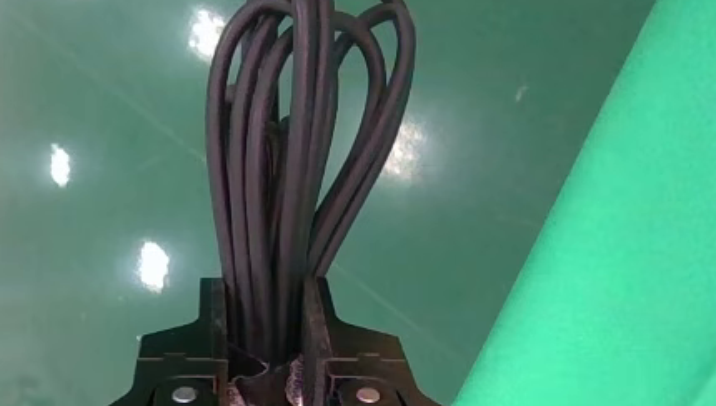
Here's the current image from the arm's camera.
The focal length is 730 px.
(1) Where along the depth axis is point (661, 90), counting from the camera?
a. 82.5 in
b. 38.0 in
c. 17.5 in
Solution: c
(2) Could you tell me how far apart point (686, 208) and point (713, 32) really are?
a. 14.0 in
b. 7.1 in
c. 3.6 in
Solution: c
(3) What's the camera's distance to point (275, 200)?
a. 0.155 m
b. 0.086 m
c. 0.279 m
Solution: a
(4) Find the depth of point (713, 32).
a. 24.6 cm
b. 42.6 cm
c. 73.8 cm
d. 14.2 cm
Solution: b
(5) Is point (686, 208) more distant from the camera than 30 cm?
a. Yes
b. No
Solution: a
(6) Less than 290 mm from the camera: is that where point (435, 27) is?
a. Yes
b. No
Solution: b
